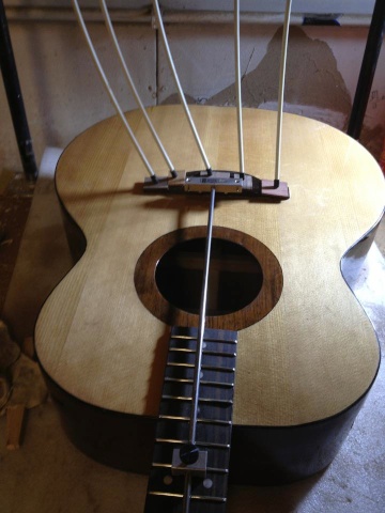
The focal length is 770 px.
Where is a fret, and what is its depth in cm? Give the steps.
Location: (193, 496)
Edges: (149, 492), (226, 499)
Apparent span = sqrt((226 - 149)^2 + (499 - 492)^2) = 77 px
Physical span: about 5.3 cm
Distance = focal length * physical span / apparent span = 770 * 5.3 / 77 = 53.0 cm
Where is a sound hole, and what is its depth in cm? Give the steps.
Location: (221, 279)
Edges: (155, 274), (262, 279)
Apparent span = sqrt((262 - 155)^2 + (279 - 274)^2) = 107 px
Physical span: about 10.0 cm
Distance = focal length * physical span / apparent span = 770 * 10.0 / 107 = 72.0 cm
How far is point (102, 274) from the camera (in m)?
0.642
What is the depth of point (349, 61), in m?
0.959
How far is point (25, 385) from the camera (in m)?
0.723
